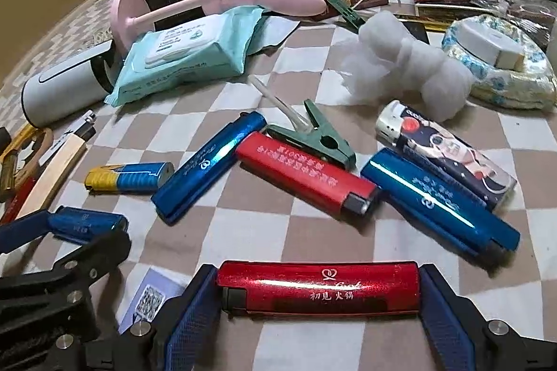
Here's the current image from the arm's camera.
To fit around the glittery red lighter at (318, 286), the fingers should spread 2.1 cm.
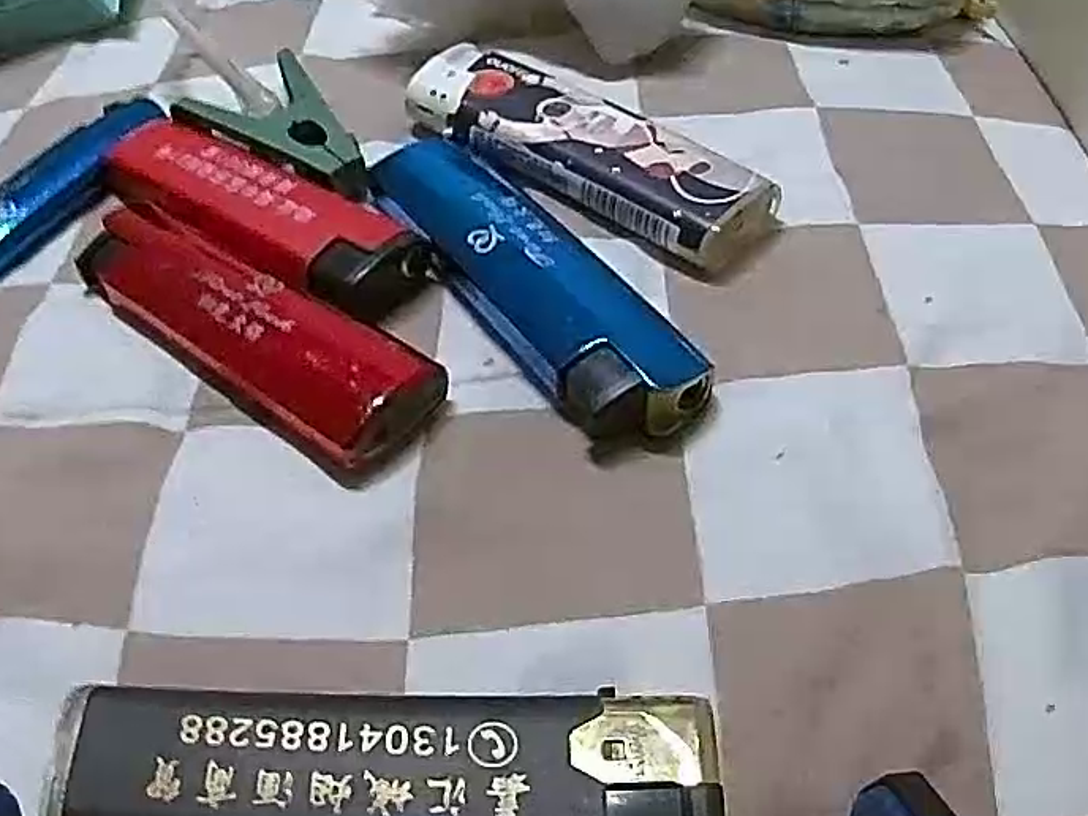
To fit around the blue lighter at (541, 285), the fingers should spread 2.2 cm.
